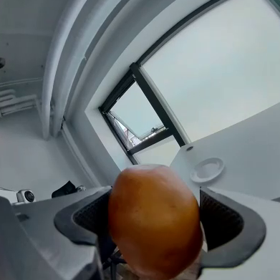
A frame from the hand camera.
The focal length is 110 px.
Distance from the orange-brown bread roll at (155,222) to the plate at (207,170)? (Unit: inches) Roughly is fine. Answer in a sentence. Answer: The distance separating the plate at (207,170) and the orange-brown bread roll at (155,222) is roughly 16 inches.
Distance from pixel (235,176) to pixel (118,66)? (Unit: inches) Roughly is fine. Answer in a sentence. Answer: The distance separating pixel (118,66) and pixel (235,176) is roughly 50 inches.
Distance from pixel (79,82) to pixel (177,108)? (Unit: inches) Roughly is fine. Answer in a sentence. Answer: The distance separating pixel (177,108) and pixel (79,82) is roughly 48 inches.
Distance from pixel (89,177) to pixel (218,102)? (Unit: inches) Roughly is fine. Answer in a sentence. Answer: The distance separating pixel (218,102) and pixel (89,177) is roughly 87 inches.
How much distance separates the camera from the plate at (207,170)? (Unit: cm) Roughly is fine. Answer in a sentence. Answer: The plate at (207,170) sits 38 centimetres from the camera.
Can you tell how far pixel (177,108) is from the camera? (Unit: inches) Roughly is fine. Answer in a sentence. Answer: Looking through the camera, pixel (177,108) is about 43 inches away.
